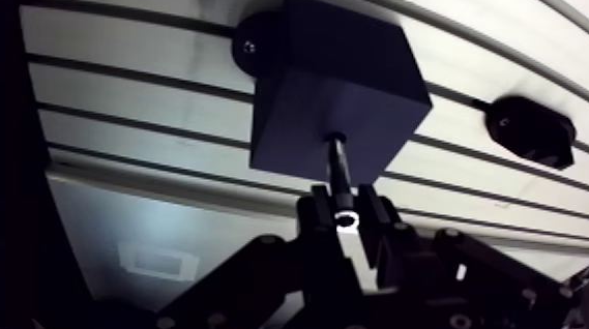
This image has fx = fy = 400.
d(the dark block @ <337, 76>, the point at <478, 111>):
6 inches
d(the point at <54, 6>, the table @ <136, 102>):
4 inches
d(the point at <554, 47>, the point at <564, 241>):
15 inches
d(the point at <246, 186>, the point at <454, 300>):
11 inches
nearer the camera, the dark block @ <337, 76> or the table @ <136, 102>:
The dark block
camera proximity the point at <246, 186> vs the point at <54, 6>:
The point at <54, 6>
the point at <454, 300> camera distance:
4 inches
